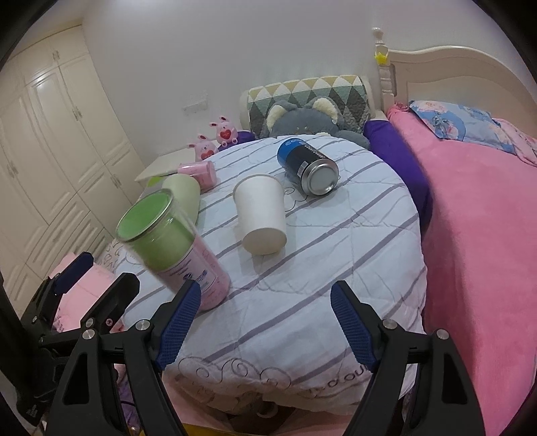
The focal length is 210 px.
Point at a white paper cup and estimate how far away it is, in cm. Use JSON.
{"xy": [258, 196], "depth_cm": 24.5}
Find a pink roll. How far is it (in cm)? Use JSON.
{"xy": [202, 171], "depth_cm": 38.7}
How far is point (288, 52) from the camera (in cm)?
84.6
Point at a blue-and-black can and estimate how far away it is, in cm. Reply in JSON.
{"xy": [314, 171], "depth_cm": 27.2}
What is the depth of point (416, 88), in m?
0.71
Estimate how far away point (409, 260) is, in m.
0.20
